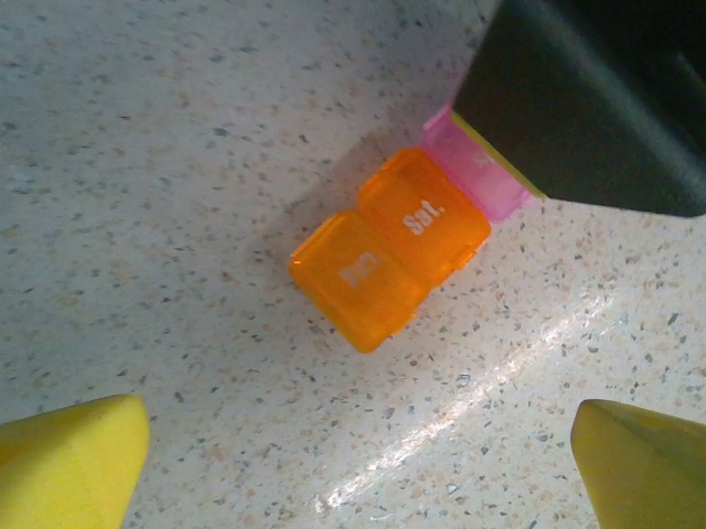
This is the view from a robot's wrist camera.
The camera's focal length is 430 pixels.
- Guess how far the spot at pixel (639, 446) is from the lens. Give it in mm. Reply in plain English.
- From the viewpoint of this photo, the spot at pixel (639, 446) is 71 mm away.
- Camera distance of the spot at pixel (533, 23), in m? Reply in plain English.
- Looking through the camera, the spot at pixel (533, 23) is about 0.068 m away.
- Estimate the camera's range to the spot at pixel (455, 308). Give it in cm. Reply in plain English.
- Relative to the camera, the spot at pixel (455, 308) sits at a depth of 16.0 cm.
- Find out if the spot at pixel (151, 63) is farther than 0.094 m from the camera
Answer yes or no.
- Yes.
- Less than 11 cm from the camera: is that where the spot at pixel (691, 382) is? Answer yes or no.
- No.
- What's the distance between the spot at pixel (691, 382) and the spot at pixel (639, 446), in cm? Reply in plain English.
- The spot at pixel (691, 382) and the spot at pixel (639, 446) sit about 12.7 cm from each other.
